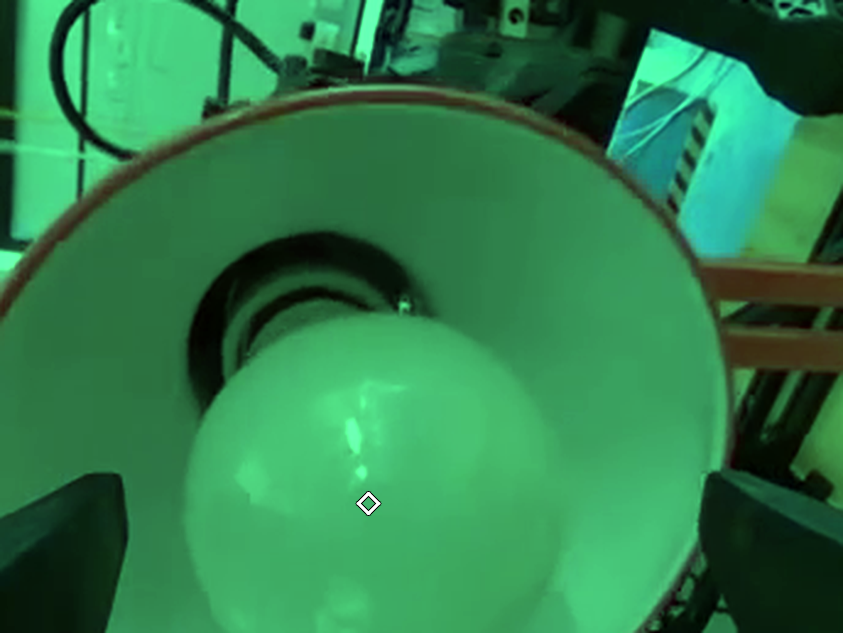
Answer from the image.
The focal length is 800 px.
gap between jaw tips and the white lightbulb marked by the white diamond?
It measures 0.5in.
